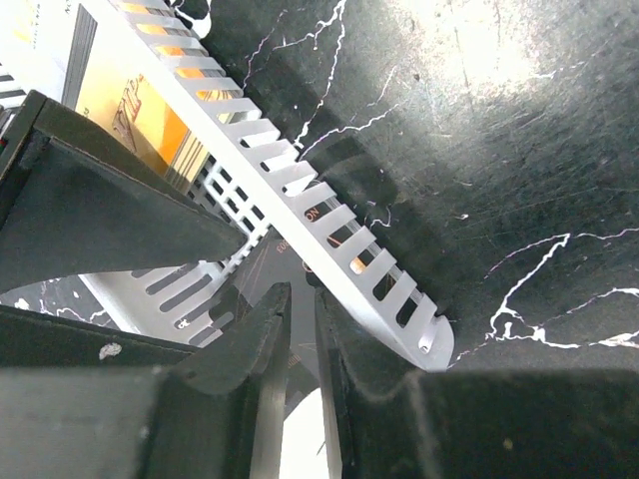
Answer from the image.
the spot at [136, 348] observed depth: 10.3cm
range the spot at [186, 87] to the spot at [615, 59]: 10.5cm
depth to the spot at [245, 303]: 18.3cm
